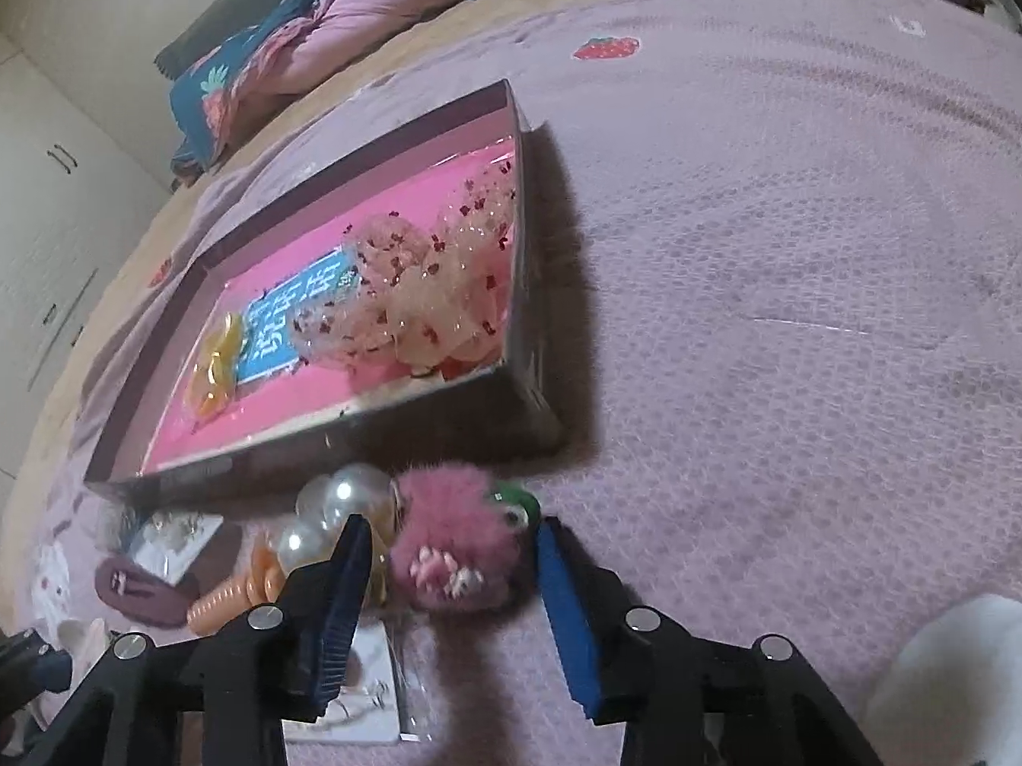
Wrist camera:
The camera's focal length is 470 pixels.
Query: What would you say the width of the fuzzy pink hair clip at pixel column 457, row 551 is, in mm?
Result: About 32mm, judging by the image.
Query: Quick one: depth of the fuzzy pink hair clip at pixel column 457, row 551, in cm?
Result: Close to 10.8cm.
